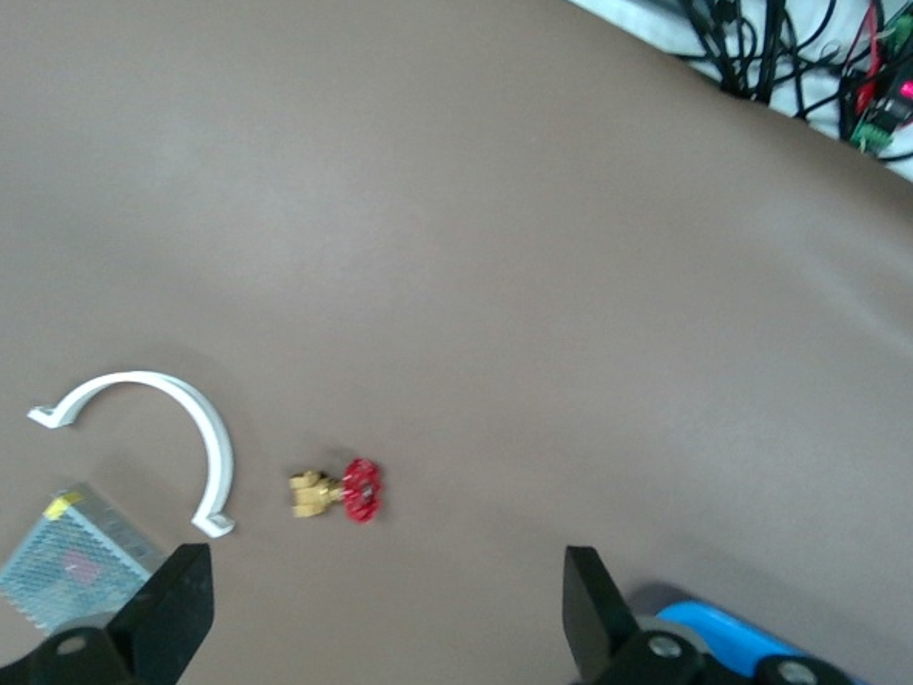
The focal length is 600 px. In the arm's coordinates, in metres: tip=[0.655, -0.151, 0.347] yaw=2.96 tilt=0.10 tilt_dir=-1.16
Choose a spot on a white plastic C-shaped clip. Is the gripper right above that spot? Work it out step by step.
White plastic C-shaped clip: at (216, 447)
Going straight down, the gripper lands at: (437, 423)
Error right in the picture ~ -0.186 m
Error up in the picture ~ -0.016 m
Picture right, in the arm's axes = (cos(yaw), sin(yaw)) = (cos(2.96), sin(2.96)) = (-0.984, 0.181)
Picture up, in the arm's axes = (-sin(yaw), cos(yaw)) = (-0.181, -0.984)
Move = error right * picture right + error up * picture up = -0.186 * (-0.984, 0.181) + (-0.016) * (-0.181, -0.984) = (0.186, -0.018) m
New position = tip + move = (0.655, -0.151) + (0.186, -0.018) = (0.841, -0.169) m
Distance to move = sqrt(0.186**2 + (-0.018)**2) = 0.187 m
Lined up (within 0.02 m)? 0.187 >= 0.02, so no
